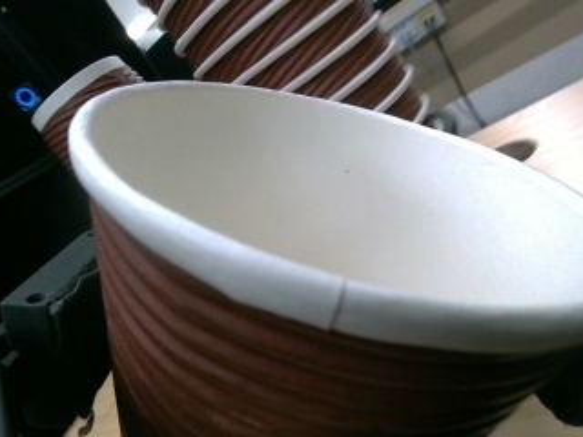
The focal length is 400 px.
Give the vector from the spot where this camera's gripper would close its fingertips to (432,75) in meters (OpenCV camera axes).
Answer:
(0.513, -0.531, 1.366)

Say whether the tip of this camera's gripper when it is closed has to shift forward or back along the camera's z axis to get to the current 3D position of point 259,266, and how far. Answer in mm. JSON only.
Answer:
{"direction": "back", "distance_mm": 72}

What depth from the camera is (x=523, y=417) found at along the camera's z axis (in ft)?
0.633

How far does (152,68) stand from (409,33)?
3.018ft

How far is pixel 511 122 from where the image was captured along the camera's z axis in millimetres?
427

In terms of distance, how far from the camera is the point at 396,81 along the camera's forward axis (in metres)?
0.171

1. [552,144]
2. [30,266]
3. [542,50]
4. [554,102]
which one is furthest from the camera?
[542,50]

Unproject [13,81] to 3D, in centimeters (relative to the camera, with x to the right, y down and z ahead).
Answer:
(-93.9, -46.5, 127.6)

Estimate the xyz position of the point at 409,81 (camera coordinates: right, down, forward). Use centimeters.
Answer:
(5.1, -6.0, 17.6)

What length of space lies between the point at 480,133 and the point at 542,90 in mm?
1224

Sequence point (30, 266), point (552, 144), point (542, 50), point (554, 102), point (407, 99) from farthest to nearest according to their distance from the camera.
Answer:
point (542, 50)
point (30, 266)
point (554, 102)
point (552, 144)
point (407, 99)

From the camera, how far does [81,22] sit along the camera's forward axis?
4.764 ft

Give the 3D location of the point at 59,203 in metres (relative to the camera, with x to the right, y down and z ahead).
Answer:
(-0.768, -0.051, 1.262)

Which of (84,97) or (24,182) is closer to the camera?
(84,97)

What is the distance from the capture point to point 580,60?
135.1cm

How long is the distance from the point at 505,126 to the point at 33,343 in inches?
18.39

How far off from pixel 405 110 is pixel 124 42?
66.37 inches

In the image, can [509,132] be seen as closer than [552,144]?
No

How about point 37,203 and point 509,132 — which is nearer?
point 509,132

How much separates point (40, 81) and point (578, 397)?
161.2 cm

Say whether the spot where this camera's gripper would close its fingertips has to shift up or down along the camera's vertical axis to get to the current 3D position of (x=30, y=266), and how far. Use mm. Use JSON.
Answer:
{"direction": "down", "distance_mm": 139}

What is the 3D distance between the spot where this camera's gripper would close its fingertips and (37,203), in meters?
1.356

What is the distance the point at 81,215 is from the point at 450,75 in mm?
1402

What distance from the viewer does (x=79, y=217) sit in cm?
130.8

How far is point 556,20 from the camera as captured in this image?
4.297 ft

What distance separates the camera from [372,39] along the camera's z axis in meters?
0.166

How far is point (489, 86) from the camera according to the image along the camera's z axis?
1.451 m
